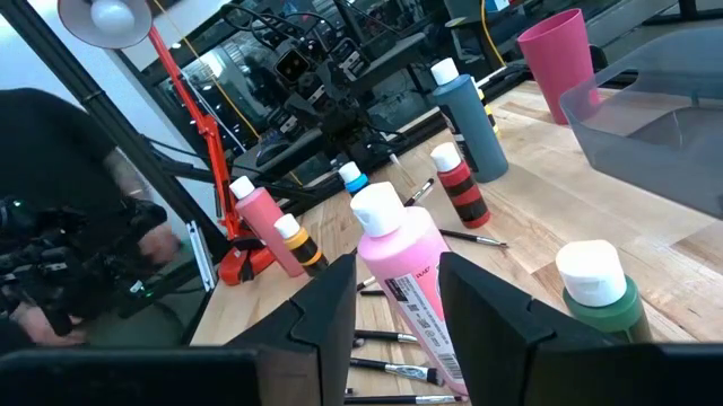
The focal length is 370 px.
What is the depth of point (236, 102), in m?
3.77
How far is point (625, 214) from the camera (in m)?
0.32
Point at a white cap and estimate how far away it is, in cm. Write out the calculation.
Pixel: (585, 259)
Edges: (581, 241), (602, 305)
Size in pixels = sqrt((602 - 581)**2 + (305 - 241)**2) = 67 px
True size ~ 3.2 cm
Depth = focal length * true size / size in pixels = 370 * 3.2 / 67 = 17.7 cm
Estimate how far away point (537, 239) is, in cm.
35.3
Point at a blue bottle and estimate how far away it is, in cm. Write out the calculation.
Pixel: (455, 94)
Edges: (440, 62), (496, 178)
Size in pixels = sqrt((496 - 440)**2 + (178 - 62)**2) = 129 px
True size ~ 16.6 cm
Depth = focal length * true size / size in pixels = 370 * 16.6 / 129 = 47.6 cm
